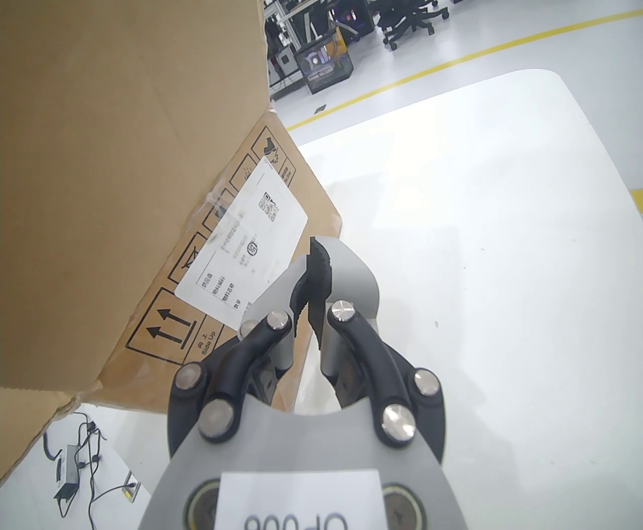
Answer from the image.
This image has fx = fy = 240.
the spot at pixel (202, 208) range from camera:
6.2in
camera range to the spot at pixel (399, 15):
90.4in
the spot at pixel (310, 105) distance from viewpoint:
91.6in
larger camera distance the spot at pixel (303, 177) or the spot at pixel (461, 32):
the spot at pixel (461, 32)
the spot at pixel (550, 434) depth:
5.7in
